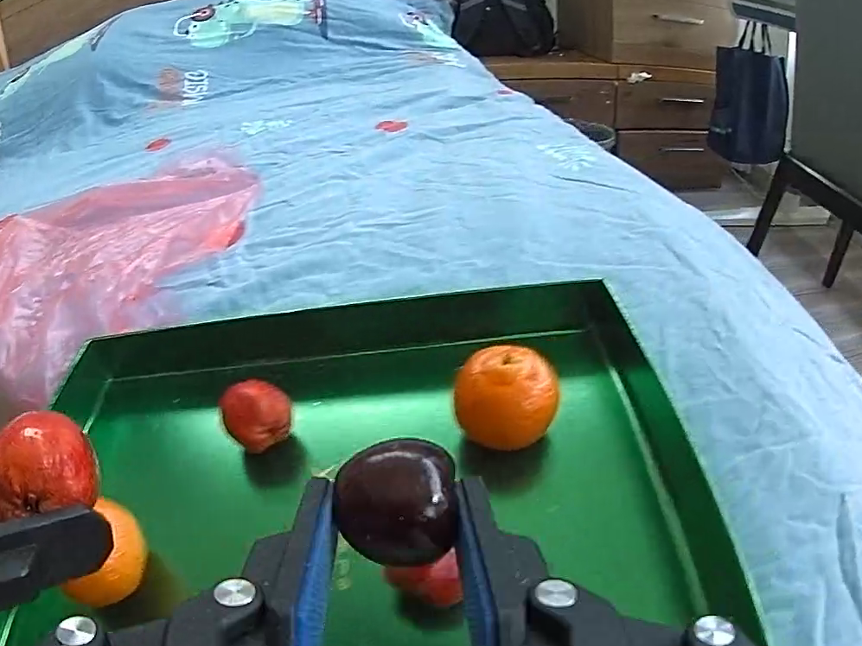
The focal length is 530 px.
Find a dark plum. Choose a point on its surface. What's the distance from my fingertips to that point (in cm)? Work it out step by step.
Where the fingertips would meet: at (396, 499), depth ≈ 12.9 cm
Dark plum: at (398, 501), depth ≈ 10.5 cm
Forward = object depth - fingertip depth = 10.5 - 12.9 = -2.4 cm
Right of the fingertips ≈ 0.0 cm
Down from the fingertips ≈ -0.6 cm
Distance = √(forward² + right² + down²) = √((-2.4)² + 0.0² + (-0.6)²) = 2.5 cm
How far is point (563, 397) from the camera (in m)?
0.24
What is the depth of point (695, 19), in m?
1.17
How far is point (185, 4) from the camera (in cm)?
105.5
